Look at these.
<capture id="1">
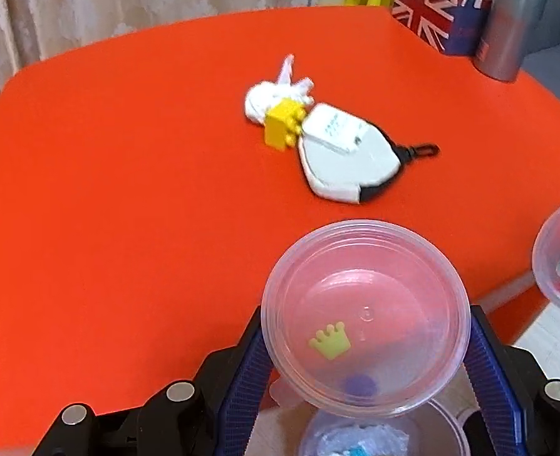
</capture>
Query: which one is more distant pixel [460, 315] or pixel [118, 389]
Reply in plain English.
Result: Looks like pixel [118, 389].
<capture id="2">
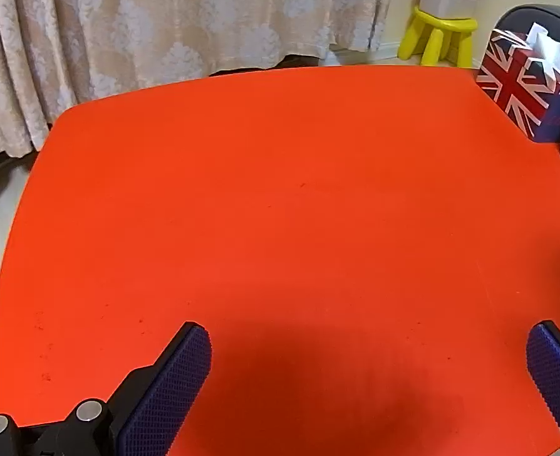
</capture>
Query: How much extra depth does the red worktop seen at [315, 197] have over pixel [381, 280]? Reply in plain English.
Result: 60 millimeters farther.
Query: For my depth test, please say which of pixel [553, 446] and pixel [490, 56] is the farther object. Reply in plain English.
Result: It would be pixel [490, 56].
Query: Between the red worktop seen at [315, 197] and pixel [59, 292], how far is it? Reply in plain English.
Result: roughly 242 millimeters
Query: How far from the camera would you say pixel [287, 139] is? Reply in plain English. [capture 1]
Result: Around 308 millimeters.
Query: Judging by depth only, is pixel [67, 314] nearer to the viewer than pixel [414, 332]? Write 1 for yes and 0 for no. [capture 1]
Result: 0
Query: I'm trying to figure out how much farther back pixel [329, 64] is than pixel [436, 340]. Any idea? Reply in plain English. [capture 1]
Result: About 322 millimeters.
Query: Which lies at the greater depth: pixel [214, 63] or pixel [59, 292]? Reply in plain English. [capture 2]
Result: Pixel [214, 63] is deeper.
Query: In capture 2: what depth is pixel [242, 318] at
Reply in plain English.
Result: 269 millimeters.
